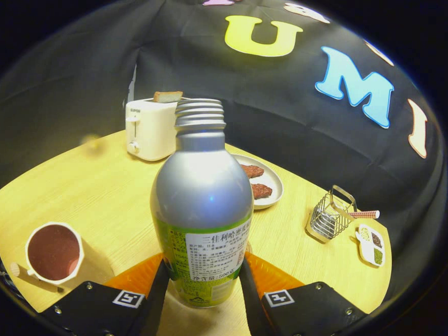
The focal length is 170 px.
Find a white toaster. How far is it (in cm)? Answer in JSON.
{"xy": [149, 115], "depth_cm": 32.3}
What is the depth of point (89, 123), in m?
0.667
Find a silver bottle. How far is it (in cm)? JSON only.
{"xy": [201, 193], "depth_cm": 7.6}
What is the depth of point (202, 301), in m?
0.114
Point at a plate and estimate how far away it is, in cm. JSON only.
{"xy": [269, 179], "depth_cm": 39.2}
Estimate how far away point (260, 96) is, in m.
0.493
